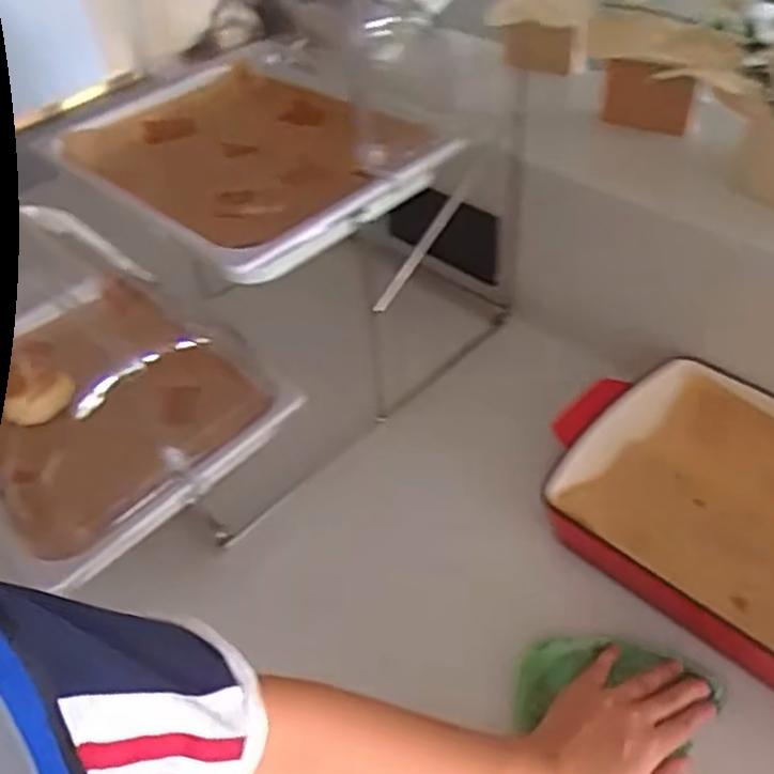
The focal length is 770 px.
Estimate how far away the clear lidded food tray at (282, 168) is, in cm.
69.3
